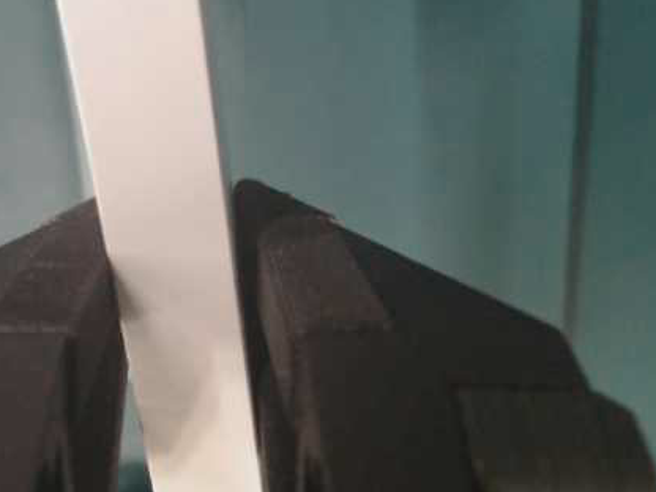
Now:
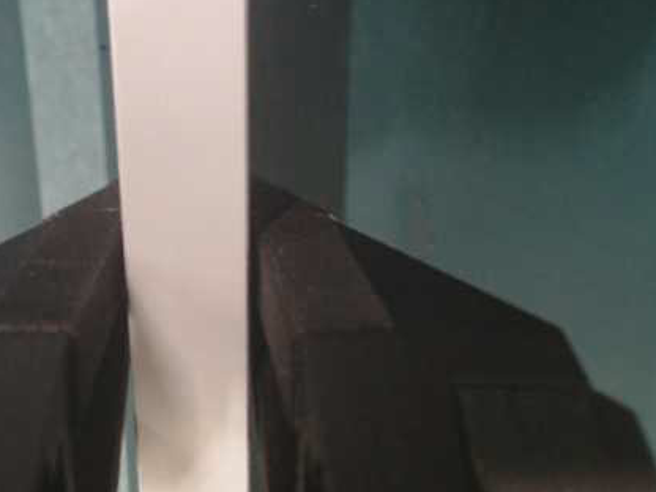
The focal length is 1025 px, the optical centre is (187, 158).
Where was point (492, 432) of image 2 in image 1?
on the gripper
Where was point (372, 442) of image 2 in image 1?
on the gripper
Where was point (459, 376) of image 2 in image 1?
on the gripper
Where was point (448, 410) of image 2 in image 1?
on the gripper
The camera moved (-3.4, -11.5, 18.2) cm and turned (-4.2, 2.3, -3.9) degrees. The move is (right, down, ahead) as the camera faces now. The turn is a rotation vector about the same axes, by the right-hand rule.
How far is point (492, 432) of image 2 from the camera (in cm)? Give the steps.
Same point in image 1: it moves with the camera, so can't triangulate
Depth by eye: about 7.4 cm
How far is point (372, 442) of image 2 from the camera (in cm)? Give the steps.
Same point in image 1: it moves with the camera, so can't triangulate
Depth by eye: about 7.4 cm
